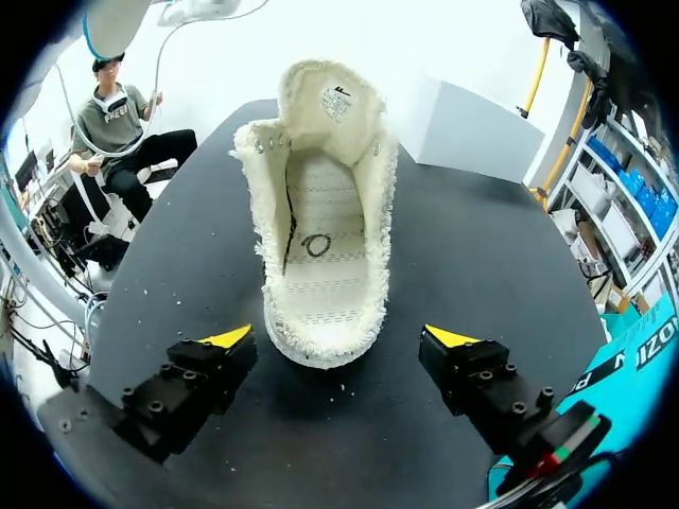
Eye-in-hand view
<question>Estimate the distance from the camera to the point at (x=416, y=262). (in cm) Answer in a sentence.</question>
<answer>Measured from the camera, the point at (x=416, y=262) is 19.2 cm away.</answer>
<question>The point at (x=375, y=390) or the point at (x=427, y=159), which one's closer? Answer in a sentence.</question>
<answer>Comparing the point at (x=427, y=159) with the point at (x=375, y=390), the nearer to the camera is the point at (x=375, y=390).</answer>
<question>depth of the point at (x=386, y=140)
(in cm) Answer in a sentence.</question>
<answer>In camera coordinates, the point at (x=386, y=140) has a depth of 12.1 cm.</answer>
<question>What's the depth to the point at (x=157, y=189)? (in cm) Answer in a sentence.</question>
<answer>Looking through the camera, the point at (x=157, y=189) is about 132.8 cm away.</answer>
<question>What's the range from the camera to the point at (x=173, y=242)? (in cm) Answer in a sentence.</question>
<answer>Relative to the camera, the point at (x=173, y=242) sits at a depth of 17.6 cm.</answer>
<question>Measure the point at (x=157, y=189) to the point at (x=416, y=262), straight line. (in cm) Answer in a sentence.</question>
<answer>distance from the point at (x=157, y=189) to the point at (x=416, y=262) is roughly 201.5 cm</answer>
